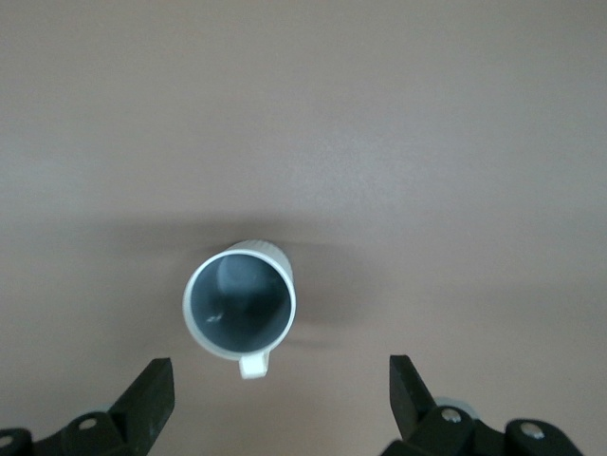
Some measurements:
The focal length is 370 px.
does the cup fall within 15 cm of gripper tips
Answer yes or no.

No.

